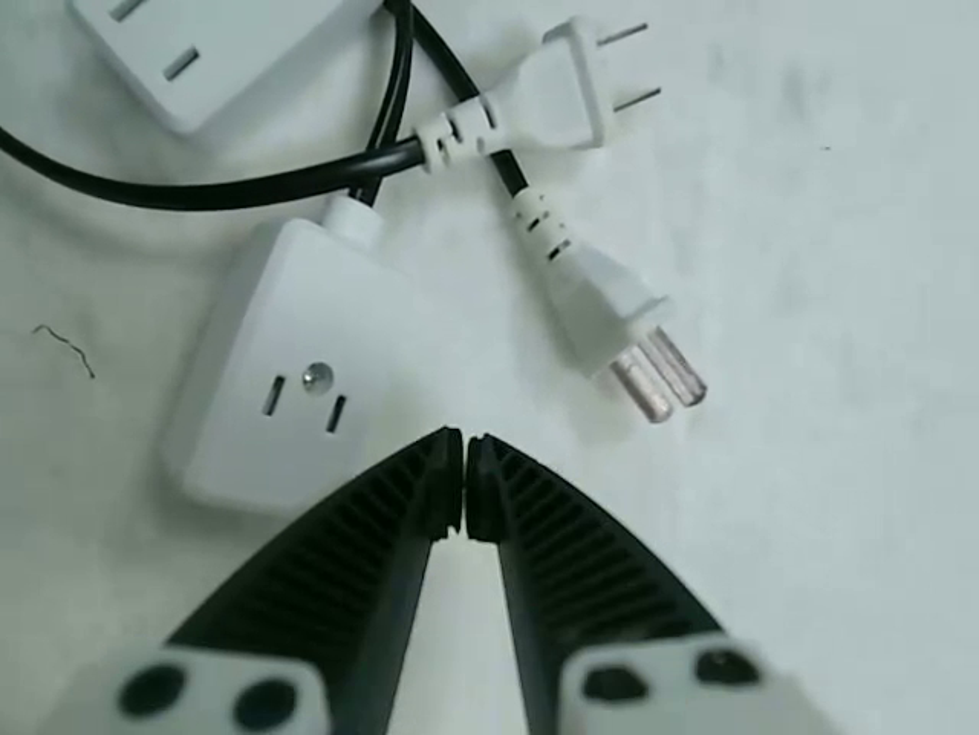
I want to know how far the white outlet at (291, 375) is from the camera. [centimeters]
11.3 cm
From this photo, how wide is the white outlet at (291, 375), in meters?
0.033 m
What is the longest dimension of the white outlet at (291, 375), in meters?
0.055 m
